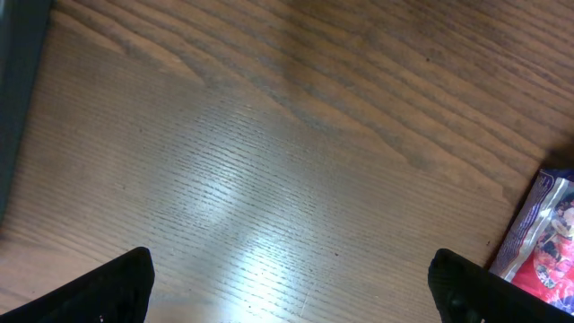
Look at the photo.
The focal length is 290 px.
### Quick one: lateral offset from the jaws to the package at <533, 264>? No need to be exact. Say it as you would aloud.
Right by one hundred eighty-three millimetres

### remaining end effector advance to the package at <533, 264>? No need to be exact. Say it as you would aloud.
Eighty-nine millimetres

